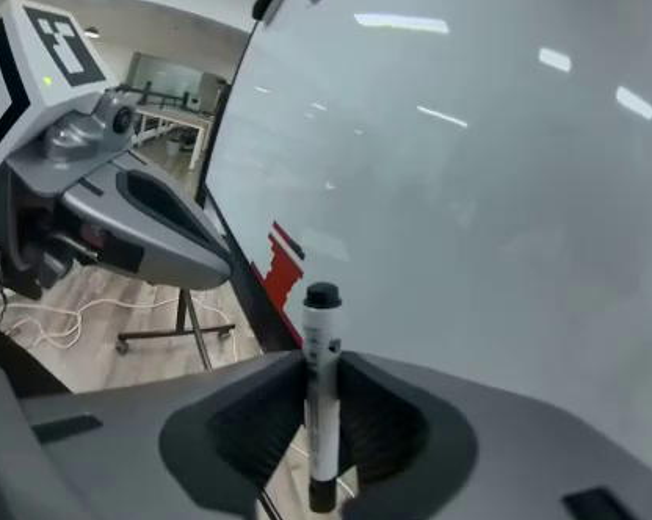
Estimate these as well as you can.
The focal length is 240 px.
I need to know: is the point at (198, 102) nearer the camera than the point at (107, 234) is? No.
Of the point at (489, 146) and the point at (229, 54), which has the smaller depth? The point at (489, 146).
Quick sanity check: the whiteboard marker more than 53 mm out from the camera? Yes.
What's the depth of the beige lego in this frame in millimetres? Not visible.
